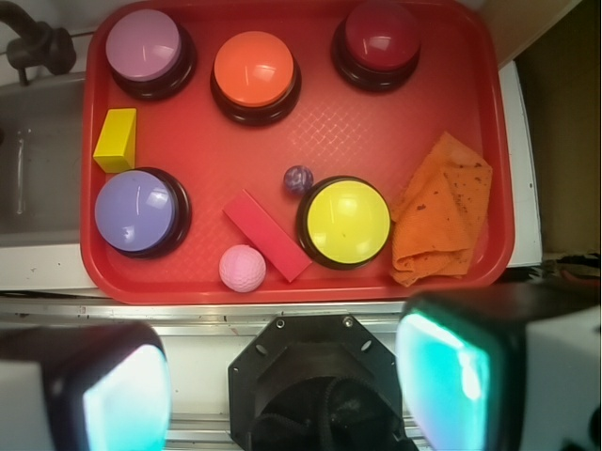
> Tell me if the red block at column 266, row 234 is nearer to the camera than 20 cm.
no
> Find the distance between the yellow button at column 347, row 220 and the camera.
25.9 cm
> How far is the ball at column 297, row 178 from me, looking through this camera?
27.8 cm
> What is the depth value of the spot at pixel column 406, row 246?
26.5 cm
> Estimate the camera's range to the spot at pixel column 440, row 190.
27.1 cm
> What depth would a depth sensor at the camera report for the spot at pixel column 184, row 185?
29.9 cm
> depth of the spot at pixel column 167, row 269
29.2 cm
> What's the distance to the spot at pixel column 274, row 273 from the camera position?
28.5 cm
